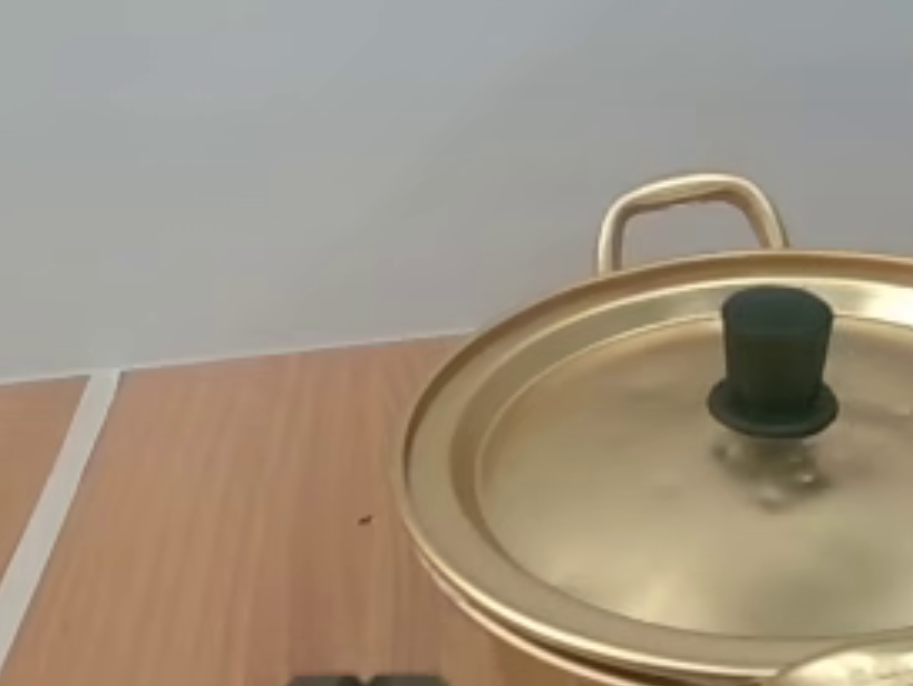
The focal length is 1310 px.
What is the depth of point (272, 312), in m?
0.490
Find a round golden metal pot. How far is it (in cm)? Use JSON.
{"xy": [790, 677], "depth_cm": 19.7}
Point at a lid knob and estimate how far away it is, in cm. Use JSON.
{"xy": [774, 326], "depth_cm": 26.7}
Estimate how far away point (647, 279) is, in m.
0.349
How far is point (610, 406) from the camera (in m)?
0.298
